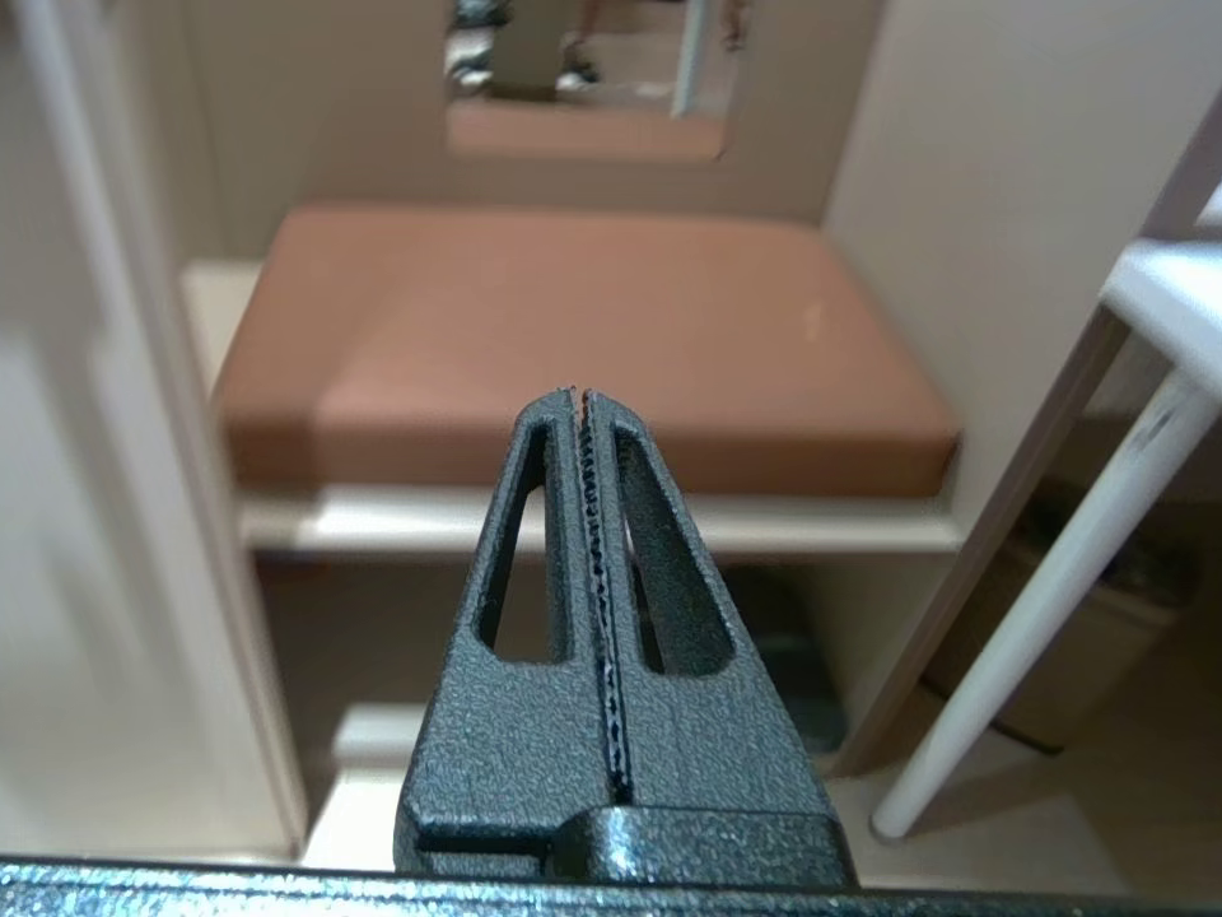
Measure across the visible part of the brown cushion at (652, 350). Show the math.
Real size ≈ 68.0 cm
Edge pixels: (231, 345), (907, 354)
Apparent size = √((907 − 231)² + (354 − 345)²) = 676 px
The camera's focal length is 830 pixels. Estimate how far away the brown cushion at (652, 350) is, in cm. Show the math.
Distance from the camera = focal length × real size ÷ apparent size = 830 × 68.0 ÷ 676 = 83.5 cm
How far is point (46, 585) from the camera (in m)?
0.64
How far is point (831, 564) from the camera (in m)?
1.03
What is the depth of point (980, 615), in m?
0.97
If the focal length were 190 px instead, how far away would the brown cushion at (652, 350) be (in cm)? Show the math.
Distance from the camera = focal length × real size ÷ apparent size = 190 × 68.0 ÷ 676 = 19.1 cm
